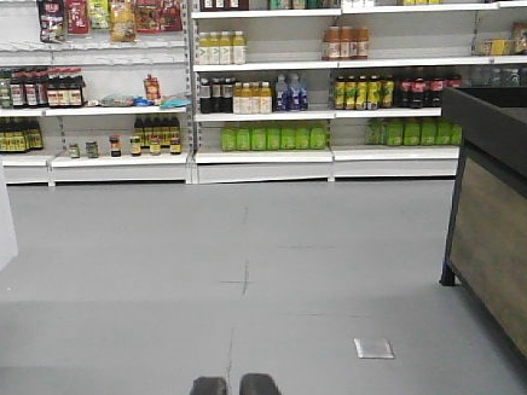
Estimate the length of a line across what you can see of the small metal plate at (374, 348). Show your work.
True size ≈ 11.3 cm
Endpoints: (355, 348), (391, 348)
Size in the image = 391 - 355 = 36 px
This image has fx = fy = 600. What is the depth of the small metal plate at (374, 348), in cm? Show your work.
Distance from the camera = focal length * true size / size in the image = 600 * 11.3 / 36 = 188.3 cm
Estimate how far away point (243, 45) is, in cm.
366.9
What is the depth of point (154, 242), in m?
2.958
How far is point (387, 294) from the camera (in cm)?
234.3
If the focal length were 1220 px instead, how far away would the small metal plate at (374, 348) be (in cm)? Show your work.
Distance from the camera = focal length * true size / size in the image = 1220 * 11.3 / 36 = 382.9 cm
